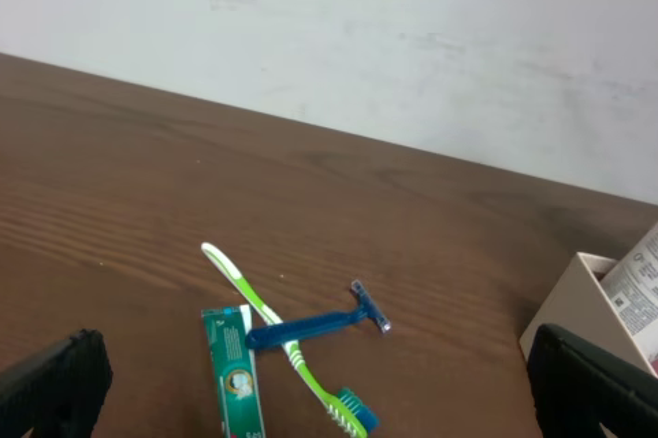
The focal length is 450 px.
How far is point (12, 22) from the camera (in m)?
0.605
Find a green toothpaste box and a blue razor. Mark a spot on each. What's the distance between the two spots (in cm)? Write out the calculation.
Green toothpaste box: pixel (227, 320), depth ≈ 29.3 cm
Blue razor: pixel (270, 336), depth ≈ 28.6 cm
Gap across the image ≈ 3.0 cm
Depth gap = 29.3 - 28.6 = 0.7 cm
Straight-line distance = √(gap across the image² + depth gap²) = √(3.0² + 0.7²) = 3.1 cm
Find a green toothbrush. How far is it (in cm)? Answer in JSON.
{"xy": [342, 405], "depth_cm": 25.9}
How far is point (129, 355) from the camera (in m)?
0.272
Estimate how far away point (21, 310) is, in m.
0.283
